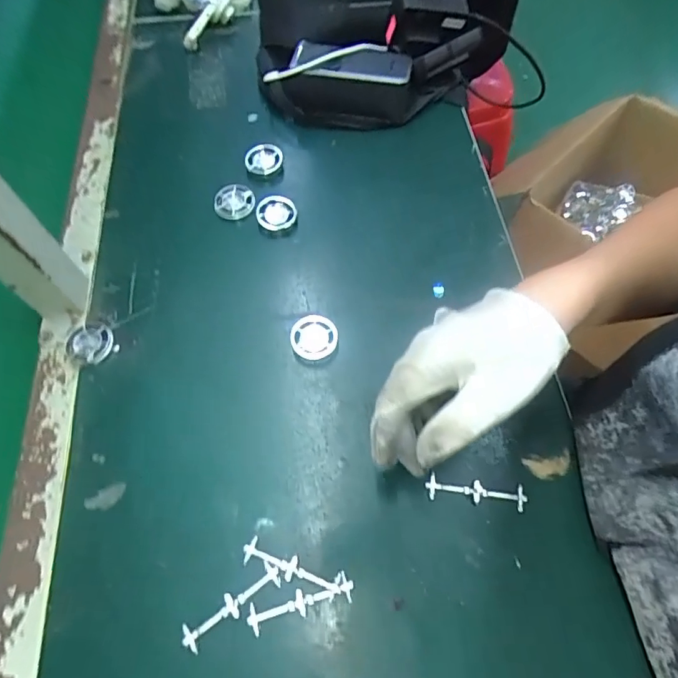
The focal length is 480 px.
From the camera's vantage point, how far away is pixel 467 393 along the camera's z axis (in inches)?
11.23

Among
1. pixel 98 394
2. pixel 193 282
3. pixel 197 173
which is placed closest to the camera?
pixel 98 394

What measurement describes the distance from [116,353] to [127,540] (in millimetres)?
154

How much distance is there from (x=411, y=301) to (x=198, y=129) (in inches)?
12.76

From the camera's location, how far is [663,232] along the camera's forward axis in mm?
362

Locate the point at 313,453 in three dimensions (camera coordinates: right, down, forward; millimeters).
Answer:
(-20, 89, 374)

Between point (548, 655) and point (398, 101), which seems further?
point (398, 101)

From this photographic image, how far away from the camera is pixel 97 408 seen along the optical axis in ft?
1.280

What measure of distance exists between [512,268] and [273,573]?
0.344 m

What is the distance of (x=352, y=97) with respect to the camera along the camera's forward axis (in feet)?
1.742

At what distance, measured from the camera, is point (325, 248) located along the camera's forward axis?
1.559 feet

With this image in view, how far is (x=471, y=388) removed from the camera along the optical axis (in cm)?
28.5

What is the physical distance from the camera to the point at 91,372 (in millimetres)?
402

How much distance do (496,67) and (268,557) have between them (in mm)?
1014

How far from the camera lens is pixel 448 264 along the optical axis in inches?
18.92

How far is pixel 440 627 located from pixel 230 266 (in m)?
0.340

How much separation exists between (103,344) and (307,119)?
0.343 metres

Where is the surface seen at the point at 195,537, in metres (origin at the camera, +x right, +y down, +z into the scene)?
(-0.103, 0.143, 0.346)

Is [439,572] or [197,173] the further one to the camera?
[197,173]

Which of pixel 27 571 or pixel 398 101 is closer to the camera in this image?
pixel 27 571

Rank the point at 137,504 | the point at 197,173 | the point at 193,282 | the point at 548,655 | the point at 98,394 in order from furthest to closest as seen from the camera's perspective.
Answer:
the point at 197,173, the point at 193,282, the point at 98,394, the point at 137,504, the point at 548,655

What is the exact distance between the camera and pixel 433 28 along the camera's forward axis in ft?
1.761

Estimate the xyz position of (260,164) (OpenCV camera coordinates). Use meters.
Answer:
(-0.083, -0.185, 0.510)
